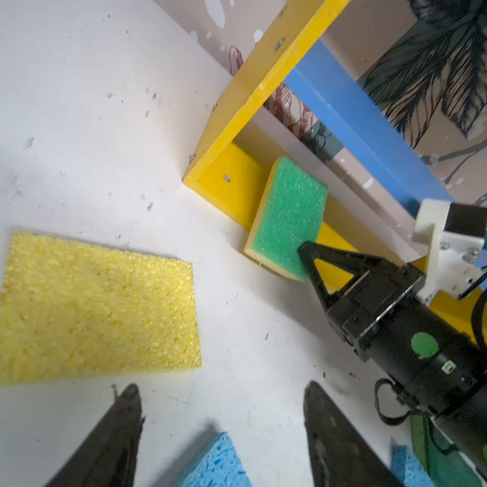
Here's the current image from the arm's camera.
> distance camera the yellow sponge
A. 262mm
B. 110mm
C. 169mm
C. 169mm
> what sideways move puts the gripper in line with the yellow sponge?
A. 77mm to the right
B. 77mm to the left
B. 77mm to the left
